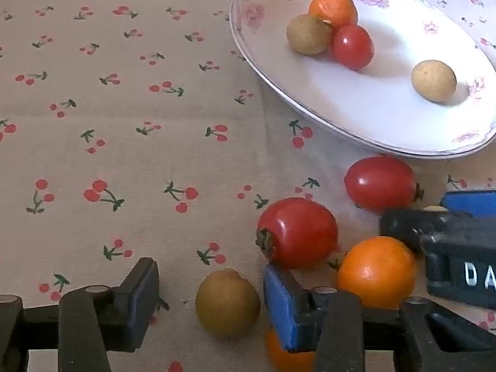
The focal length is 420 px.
In terms of the image's left and right, which way does the white flowered plate near (x=375, y=106) go to reach the tan round fruit near (x=229, y=304)? -> Left
Is the 2.2 inches opening of the gripper wide enough for the tan round fruit near (x=229, y=304)? -> Yes
Where is the white flowered plate near (x=375, y=106) vertically in the frame compared to the tan round fruit near (x=229, y=304), up or down? -> Up
